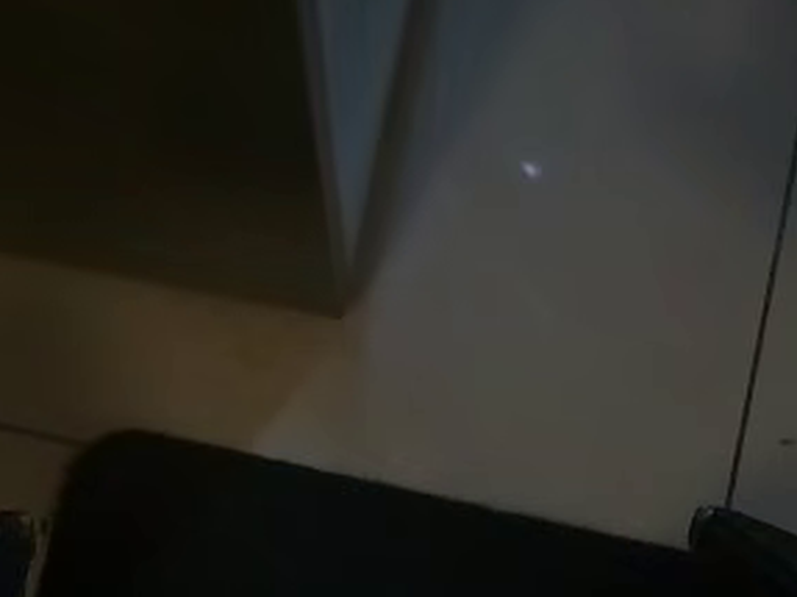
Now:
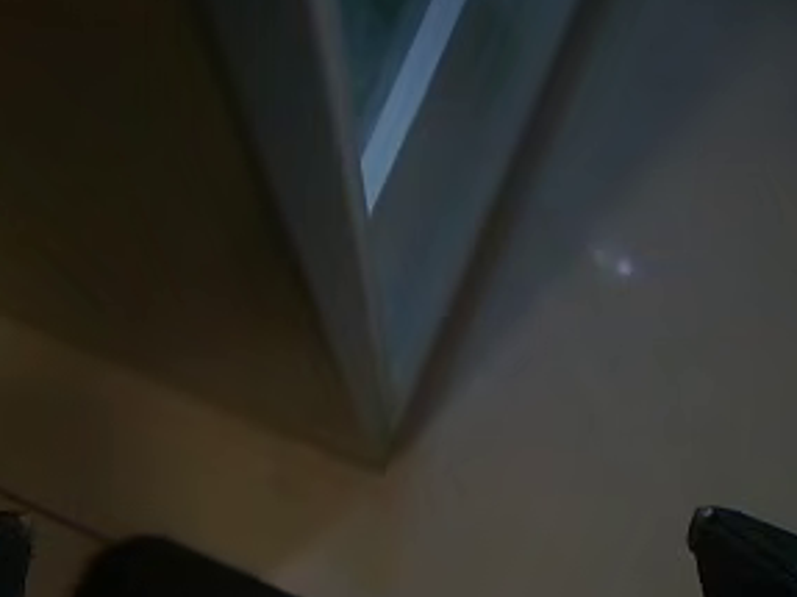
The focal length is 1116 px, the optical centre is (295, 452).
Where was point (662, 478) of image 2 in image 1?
[612, 279]
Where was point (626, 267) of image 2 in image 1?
[540, 88]
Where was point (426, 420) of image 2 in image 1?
[376, 266]
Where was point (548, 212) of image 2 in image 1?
[456, 49]
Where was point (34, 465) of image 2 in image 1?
out of view
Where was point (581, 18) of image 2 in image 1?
out of view
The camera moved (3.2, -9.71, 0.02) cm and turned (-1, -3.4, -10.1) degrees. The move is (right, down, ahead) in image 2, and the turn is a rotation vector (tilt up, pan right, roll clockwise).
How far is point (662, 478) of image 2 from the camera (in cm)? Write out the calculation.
Match in image 1: (612, 279)
Lens distortion: small
Corrected for the turn = (612, 279) rotated by (1, 3.4, 10.1) degrees = (713, 321)
Shift in y = 321 − 478 = -157 px
Pixels from centre = 321 − 452 = -131 px
Depth = (focal length × move down − pixels from centre × move ahead) / shift = (1116 × (-9.71) − (-131) × 0.02) / (-157) = (-10836.36 − (-2.62)) / (-157) = -10833.74 / (-157) = 69.0 cm
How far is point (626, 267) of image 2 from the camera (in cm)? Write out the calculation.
Match in image 1: (540, 88)
Lens distortion: small
Corrected for the turn = (540, 88) rotated by (1, 3.4, 10.1) degrees = (675, 116)
Shift in y = 116 − 267 = -151 px
Pixels from centre = 116 − 452 = -336 px
Depth = (focal length × move down − pixels from centre × move ahead) / shift = (1116 × (-9.71) − (-336) × 0.02) / (-151) = (-10836.36 − (-6.72)) / (-151) = -10829.64 / (-151) = 71.7 cm
